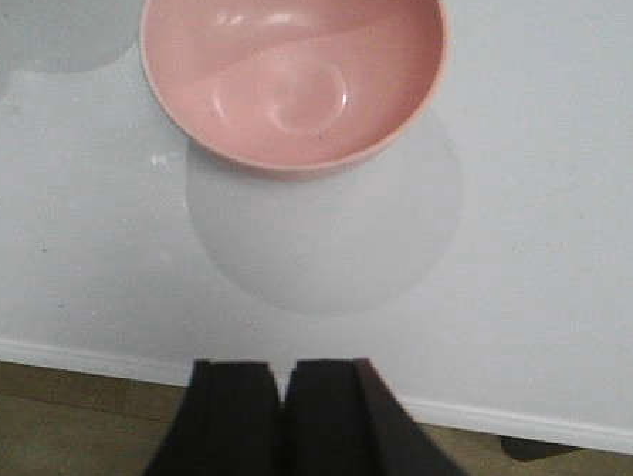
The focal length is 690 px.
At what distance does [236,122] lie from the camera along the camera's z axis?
34.9 centimetres

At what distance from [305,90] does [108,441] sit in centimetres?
82.6

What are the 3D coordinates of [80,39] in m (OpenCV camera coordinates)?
(-0.126, -0.106, 0.365)

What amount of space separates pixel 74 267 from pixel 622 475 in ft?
3.156

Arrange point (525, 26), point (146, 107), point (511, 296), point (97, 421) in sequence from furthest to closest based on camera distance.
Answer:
point (97, 421), point (525, 26), point (146, 107), point (511, 296)

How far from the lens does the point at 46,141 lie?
34.6cm

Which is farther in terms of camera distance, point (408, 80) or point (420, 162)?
point (420, 162)

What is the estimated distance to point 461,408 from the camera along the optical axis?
12.19 inches

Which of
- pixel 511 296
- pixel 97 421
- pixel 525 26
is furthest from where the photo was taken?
pixel 97 421

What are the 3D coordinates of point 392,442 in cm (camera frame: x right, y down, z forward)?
(0.9, 2.5, 8.6)

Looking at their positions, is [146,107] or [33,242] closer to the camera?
[33,242]

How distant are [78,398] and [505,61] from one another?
0.879 m

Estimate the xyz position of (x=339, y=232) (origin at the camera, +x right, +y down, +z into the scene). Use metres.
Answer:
(0.011, -0.003, 0.337)

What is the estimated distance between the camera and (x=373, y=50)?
34.9cm

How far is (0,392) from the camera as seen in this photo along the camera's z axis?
1038mm

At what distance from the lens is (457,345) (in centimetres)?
32.1

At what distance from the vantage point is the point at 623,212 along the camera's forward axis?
1.137 feet

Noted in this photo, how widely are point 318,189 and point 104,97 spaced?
0.122 meters

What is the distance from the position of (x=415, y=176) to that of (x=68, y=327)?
181mm

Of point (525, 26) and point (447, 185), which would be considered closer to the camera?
point (447, 185)

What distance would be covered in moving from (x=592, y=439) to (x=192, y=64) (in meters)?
0.253

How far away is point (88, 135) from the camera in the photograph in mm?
348

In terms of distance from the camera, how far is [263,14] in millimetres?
358
